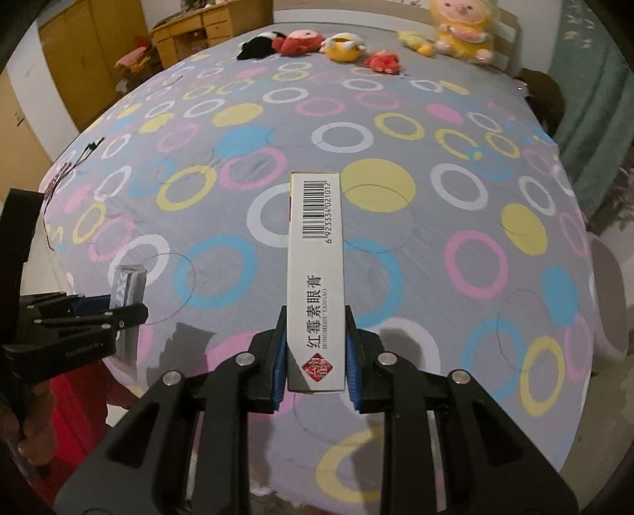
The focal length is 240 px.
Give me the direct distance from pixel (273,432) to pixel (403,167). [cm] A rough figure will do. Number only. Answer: 39
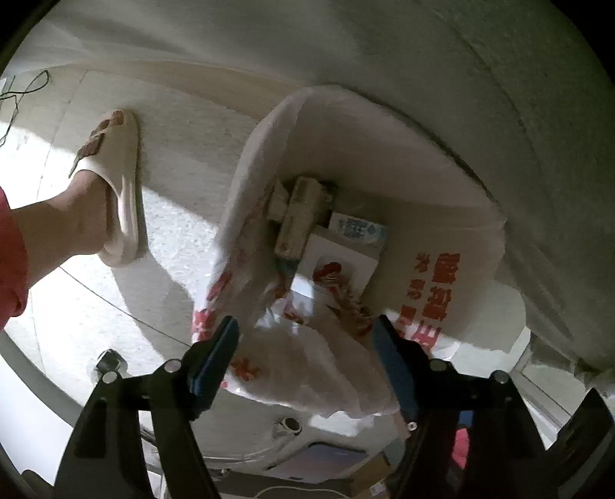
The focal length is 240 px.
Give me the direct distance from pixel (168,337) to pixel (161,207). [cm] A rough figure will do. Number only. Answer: 23
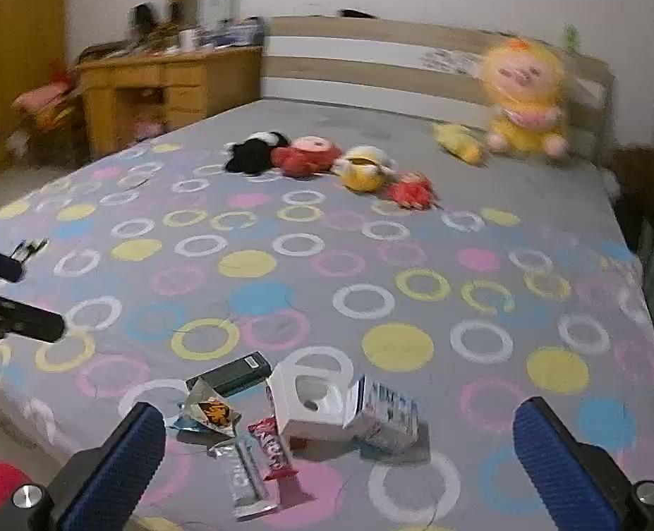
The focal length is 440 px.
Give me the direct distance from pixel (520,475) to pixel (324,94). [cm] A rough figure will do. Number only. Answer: 210
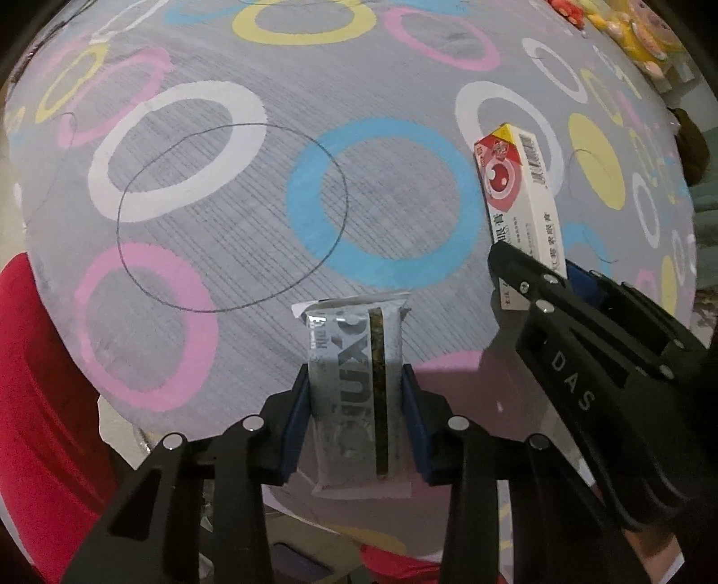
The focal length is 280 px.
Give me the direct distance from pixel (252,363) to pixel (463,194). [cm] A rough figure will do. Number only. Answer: 14
